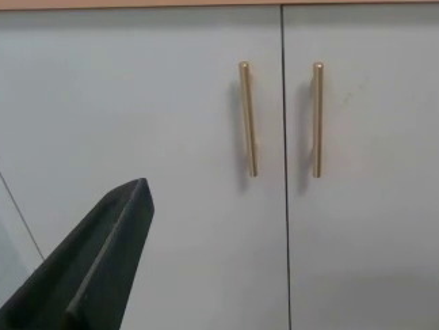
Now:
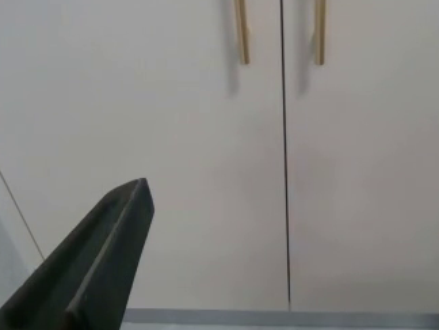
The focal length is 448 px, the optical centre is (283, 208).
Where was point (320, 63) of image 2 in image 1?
[317, 176]
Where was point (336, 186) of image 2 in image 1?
[332, 261]
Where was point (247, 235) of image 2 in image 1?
[253, 298]
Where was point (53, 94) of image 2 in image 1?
[87, 191]
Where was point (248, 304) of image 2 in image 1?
out of view
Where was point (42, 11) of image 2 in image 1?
[81, 131]
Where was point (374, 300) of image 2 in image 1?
out of view
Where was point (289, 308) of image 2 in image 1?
out of view
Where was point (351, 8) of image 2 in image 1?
[343, 131]
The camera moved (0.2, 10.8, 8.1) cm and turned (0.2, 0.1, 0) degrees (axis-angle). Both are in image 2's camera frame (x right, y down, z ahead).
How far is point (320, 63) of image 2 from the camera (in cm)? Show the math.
Match in image 1: (317, 176)
Lens distortion: small
Corrected for the turn = (317, 176) rotated by (-0.2, -0.1, 0) degrees = (316, 178)
Disparity in y = 178 - 63 = 115 px
Pixels from centre = 178 - 208 = -30 px
Depth = (focal length * move down - pixels from centre * move ahead) / disparity = (448 * 10.8 - (-30) * 8.1) / 115 = (4838.4 - (-243)) / 115 = 5081.4 / 115 = 44.2 cm
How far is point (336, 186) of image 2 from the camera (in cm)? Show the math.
Match in image 1: (332, 261)
Lens distortion: small
Corrected for the turn = (332, 261) rotated by (-0.2, -0.1, 0) degrees = (331, 263)
Disparity in y = 263 - 186 = 77 px
Pixels from centre = 263 - 208 = 55 px
Depth = (focal length * move down - pixels from centre * move ahead) / disparity = (448 * 10.8 - 55 * 8.1) / 77 = (4838.4 - 445.5) / 77 = 4392.9 / 77 = 57.1 cm
